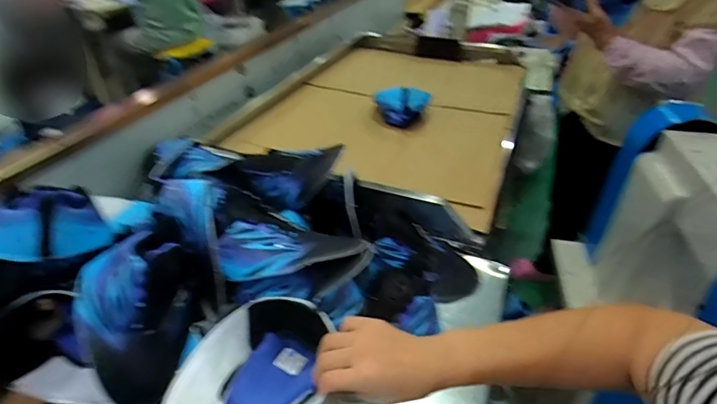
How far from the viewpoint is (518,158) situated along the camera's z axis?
2.290 m

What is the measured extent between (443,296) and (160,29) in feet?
8.018

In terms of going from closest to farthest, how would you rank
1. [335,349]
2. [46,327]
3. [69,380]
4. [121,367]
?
[335,349] → [121,367] → [69,380] → [46,327]

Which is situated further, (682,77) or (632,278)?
(682,77)

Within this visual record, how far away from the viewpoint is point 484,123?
118.4 cm

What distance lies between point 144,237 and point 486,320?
1.657 ft

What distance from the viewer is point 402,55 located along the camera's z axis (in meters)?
1.574

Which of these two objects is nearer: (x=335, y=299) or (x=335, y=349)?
(x=335, y=349)

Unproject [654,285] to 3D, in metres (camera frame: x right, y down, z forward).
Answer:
(0.469, 0.132, 0.699)

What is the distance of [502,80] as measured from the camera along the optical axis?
1.448 m

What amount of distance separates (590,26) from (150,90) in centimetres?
240.9

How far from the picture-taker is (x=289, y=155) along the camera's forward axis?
74.4 cm

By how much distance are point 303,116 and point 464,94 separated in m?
0.571

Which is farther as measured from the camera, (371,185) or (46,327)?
(371,185)

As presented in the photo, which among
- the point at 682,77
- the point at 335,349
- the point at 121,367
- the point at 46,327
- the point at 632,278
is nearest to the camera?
the point at 335,349

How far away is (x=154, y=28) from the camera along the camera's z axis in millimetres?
2439

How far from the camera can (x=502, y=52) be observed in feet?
4.958

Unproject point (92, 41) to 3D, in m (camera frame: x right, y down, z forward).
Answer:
(-1.406, -0.846, 2.277)

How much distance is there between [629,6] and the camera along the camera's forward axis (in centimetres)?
106.7

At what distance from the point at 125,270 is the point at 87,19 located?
92.80 inches

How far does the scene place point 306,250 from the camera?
1.818 feet

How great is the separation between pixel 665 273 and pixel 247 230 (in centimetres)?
63.0

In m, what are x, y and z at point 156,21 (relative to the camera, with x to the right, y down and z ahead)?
(-1.162, -1.039, 2.478)
